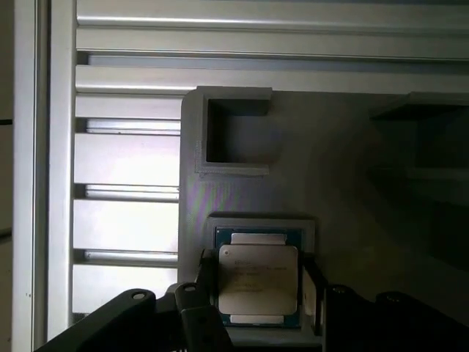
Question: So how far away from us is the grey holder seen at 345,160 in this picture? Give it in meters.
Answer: About 0.164 m.

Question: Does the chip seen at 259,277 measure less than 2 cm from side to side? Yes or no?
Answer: No.

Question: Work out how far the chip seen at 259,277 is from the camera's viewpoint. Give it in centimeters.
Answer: It's about 15.3 cm away.

